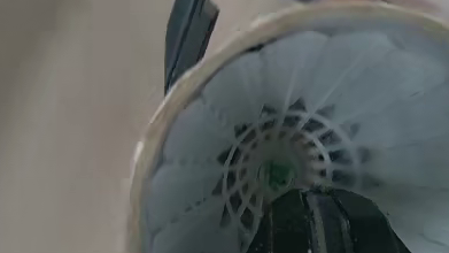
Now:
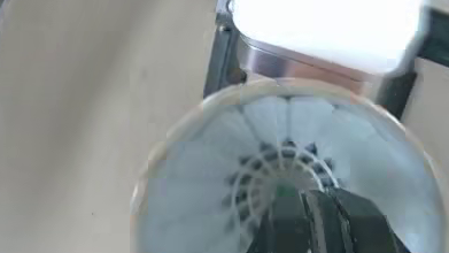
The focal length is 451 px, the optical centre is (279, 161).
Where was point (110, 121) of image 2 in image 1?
[37, 84]
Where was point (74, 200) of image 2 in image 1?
out of view
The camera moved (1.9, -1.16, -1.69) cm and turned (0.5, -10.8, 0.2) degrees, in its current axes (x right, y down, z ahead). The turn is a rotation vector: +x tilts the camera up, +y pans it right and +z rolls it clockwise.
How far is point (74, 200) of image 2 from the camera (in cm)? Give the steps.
In image 1: out of view, so can't triangulate
Estimated depth ≈ 22.5 cm
